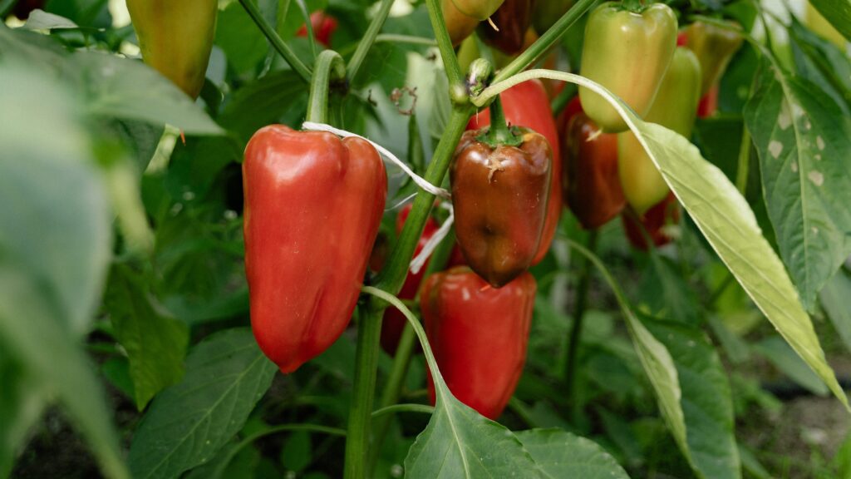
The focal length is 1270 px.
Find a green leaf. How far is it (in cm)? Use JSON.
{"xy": [145, 336], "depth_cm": 68.4}
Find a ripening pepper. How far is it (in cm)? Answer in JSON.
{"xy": [302, 239], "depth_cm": 58.2}
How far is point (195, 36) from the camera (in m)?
0.597
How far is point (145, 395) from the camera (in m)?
0.676
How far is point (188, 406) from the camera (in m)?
0.685
